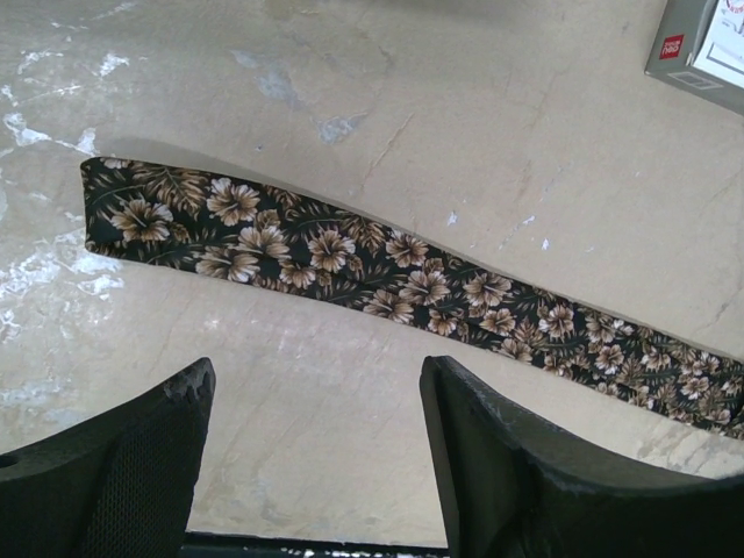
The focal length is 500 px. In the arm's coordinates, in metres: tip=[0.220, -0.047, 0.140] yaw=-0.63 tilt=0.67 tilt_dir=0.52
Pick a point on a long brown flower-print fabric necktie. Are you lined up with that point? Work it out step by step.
Long brown flower-print fabric necktie: pixel (197, 221)
Going straight down, the gripper lands at: (265, 279)
Gap right in the picture ≈ -0.033 m
Gap up in the picture ≈ 0.032 m
Picture right, in the arm's axes = (cos(yaw), sin(yaw)) = (cos(-0.63), sin(-0.63)) = (0.808, -0.589)
Picture up, in the arm's axes = (-sin(yaw), cos(yaw)) = (0.589, 0.808)
Move = gap right × picture right + gap up × picture up = -0.033 × (0.808, -0.589) + 0.032 × (0.589, 0.808) = (-0.008, 0.045) m
New position = tip + move = (0.220, -0.047) + (-0.008, 0.045) = (0.212, -0.002) m
Distance to move = √((-0.008)² + 0.045²) = 0.046 m
Lined up (within 0.02 m)? 0.046 ≥ 0.02, so no
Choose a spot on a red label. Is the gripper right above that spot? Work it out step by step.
Red label: pixel (673, 43)
Going straight down, the gripper lands at: (265, 279)
Gap right in the picture ≈ 0.241 m
Gap up in the picture ≈ 0.131 m
Picture right, in the arm's axes = (cos(yaw), sin(yaw)) = (cos(-0.63), sin(-0.63)) = (0.808, -0.589)
Picture up, in the arm's axes = (-sin(yaw), cos(yaw)) = (0.589, 0.808)
Move = gap right × picture right + gap up × picture up = 0.241 × (0.808, -0.589) + 0.131 × (0.589, 0.808) = (0.272, -0.036) m
New position = tip + move = (0.220, -0.047) + (0.272, -0.036) = (0.492, -0.083) m
Distance to move = √(0.272² + (-0.036)²) = 0.274 m
Lined up (within 0.02 m)? 0.274 ≥ 0.02, so no
